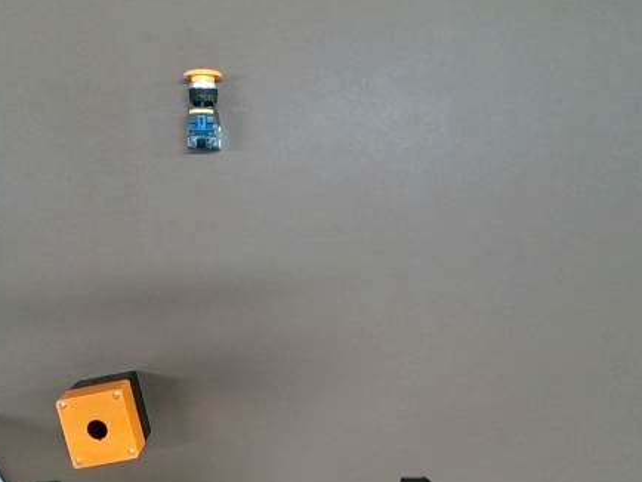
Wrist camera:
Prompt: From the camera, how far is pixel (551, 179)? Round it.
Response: Depth: 63 cm.

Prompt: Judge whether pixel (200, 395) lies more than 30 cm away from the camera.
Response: yes

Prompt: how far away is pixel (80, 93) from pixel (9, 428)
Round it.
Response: approx 39 cm

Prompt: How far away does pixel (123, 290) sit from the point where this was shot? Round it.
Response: Close to 61 cm.

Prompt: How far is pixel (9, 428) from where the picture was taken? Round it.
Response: Estimated at 62 cm.

